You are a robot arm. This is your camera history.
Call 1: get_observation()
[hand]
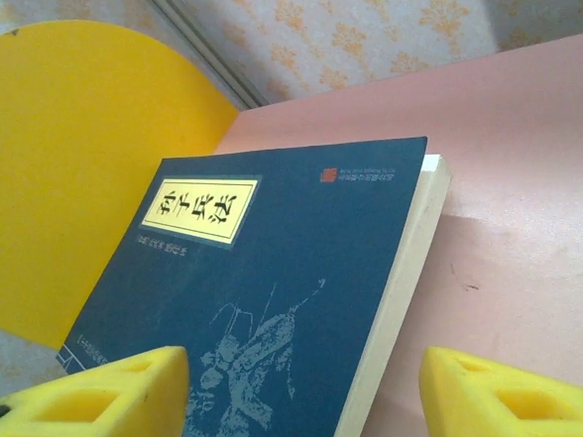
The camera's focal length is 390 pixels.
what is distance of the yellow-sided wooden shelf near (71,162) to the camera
0.224 m
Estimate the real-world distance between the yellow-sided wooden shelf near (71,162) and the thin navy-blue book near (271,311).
0.164 m
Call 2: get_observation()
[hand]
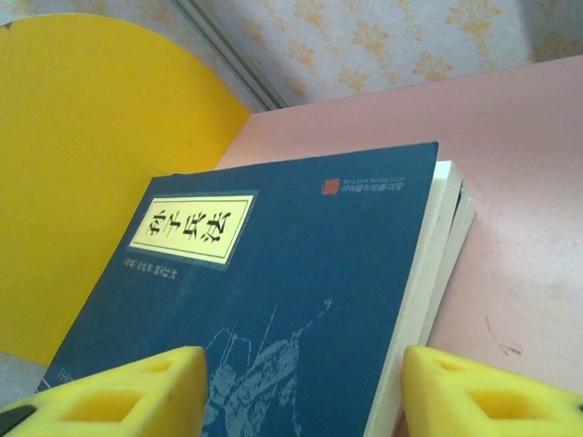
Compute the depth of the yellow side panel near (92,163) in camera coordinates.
0.216 m
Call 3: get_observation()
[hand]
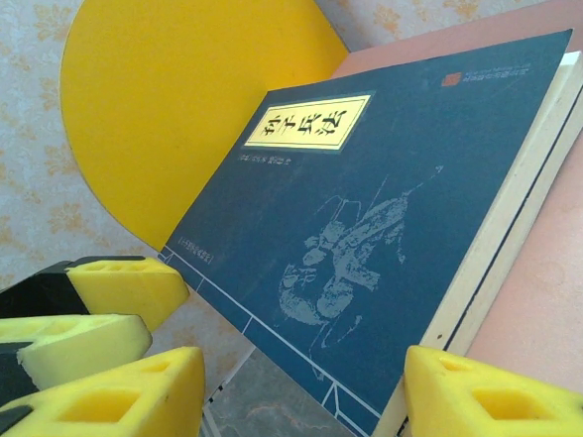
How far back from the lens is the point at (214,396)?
0.758 m
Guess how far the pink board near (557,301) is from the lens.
0.098 m
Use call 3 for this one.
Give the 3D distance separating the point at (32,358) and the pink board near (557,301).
0.162 m
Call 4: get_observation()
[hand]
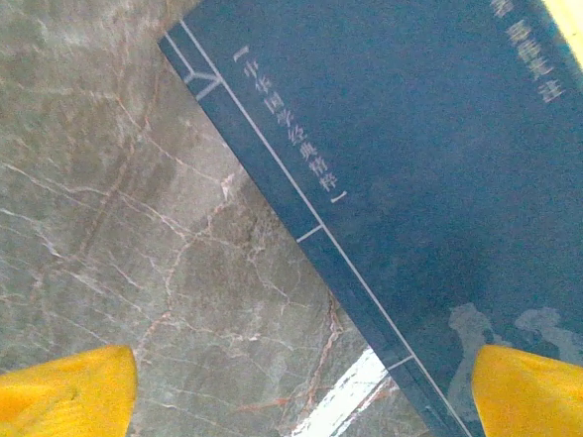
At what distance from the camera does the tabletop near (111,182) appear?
0.124 m
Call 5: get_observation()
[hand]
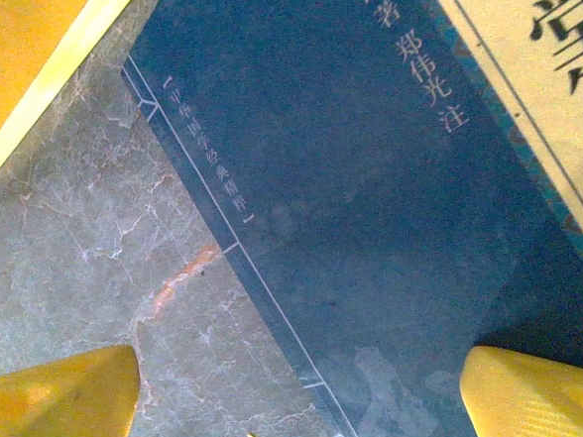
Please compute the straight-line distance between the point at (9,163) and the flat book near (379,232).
0.201 m
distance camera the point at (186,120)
0.124 m
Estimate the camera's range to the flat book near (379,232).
0.098 m
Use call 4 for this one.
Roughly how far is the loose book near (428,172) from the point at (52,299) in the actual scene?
0.129 m
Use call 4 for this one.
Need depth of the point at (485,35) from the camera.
0.096 m
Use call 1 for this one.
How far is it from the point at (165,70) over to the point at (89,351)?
0.177 m
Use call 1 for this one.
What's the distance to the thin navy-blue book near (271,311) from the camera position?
0.129 m
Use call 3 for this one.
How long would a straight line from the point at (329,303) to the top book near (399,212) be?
0.037 m
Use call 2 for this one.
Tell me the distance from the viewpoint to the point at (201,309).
0.146 m
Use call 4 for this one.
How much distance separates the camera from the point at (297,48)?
0.102 m
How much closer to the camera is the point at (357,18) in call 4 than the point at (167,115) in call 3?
0.130 m
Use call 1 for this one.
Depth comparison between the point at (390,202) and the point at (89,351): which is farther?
the point at (89,351)
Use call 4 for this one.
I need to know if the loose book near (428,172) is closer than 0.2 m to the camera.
yep
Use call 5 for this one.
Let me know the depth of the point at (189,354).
0.165 m
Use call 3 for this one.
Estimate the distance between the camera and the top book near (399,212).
0.125 m
